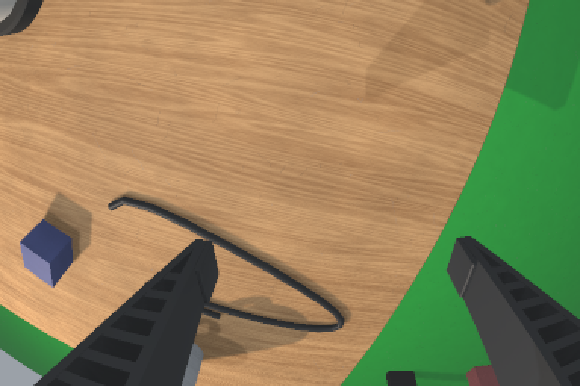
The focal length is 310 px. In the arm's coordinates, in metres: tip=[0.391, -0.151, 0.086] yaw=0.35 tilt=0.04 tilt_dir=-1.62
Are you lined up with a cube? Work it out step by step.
Cube: at (47, 252)
Going straight down, the gripper lands at: (326, 146)
Error right in the image ~ -0.258 m
Error up in the image ~ -0.094 m
Image right, in the arm's axes = (cos(yaw), sin(yaw)) = (cos(0.35), sin(0.35)) = (0.939, 0.343)
Image up, in the arm's axes = (-sin(yaw), cos(yaw)) = (-0.343, 0.939)
Move = error right * image right + error up * image up = -0.258 * (0.939, 0.343) + (-0.094) * (-0.343, 0.939) = (-0.210, -0.177) m
Target = tip + move = (0.391, -0.151) + (-0.210, -0.177) = (0.181, -0.328) m
Distance to move = sqrt((-0.210)**2 + (-0.177)**2) = 0.275 m
Lined up (within 0.02 m)? 0.275 >= 0.02, so no
